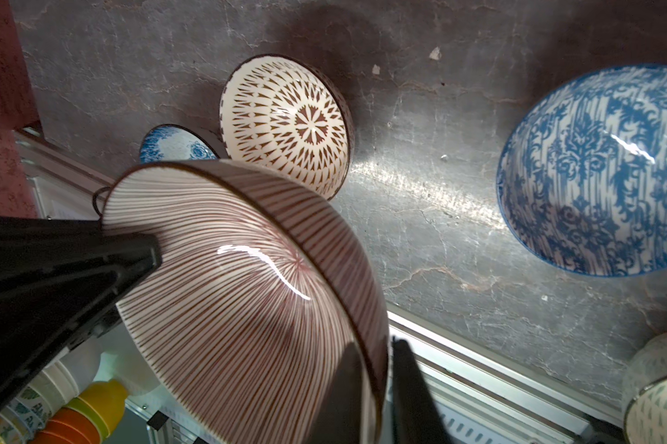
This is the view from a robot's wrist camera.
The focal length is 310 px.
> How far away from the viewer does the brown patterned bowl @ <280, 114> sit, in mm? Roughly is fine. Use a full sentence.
From the lens, the brown patterned bowl @ <280, 114> is about 269 mm away.
